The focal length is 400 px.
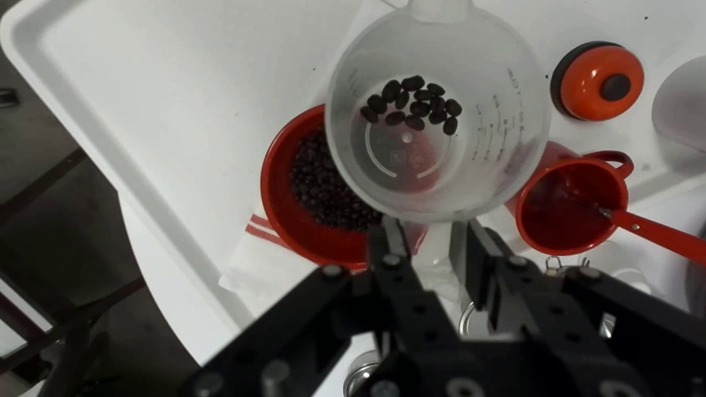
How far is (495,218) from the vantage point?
437 millimetres

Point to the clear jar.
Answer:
[496, 166]

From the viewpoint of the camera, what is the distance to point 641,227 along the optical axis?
295 millimetres

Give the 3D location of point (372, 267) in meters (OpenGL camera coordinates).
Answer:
(0.006, -0.021, -0.128)

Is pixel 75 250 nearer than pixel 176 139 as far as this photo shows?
No

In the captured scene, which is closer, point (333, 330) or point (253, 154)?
point (333, 330)

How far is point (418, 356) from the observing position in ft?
0.271

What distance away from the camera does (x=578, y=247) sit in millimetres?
354

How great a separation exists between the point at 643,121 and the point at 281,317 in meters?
0.425

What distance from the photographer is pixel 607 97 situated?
33.9 centimetres

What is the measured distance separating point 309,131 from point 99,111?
0.217 m

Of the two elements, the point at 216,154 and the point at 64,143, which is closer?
the point at 216,154

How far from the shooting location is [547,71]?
14.77 inches

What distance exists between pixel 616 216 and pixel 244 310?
401 mm

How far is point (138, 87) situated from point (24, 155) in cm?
116.0

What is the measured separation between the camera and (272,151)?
371mm

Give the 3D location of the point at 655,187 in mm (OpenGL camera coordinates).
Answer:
(299, 12, -401)

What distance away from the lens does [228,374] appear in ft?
0.268
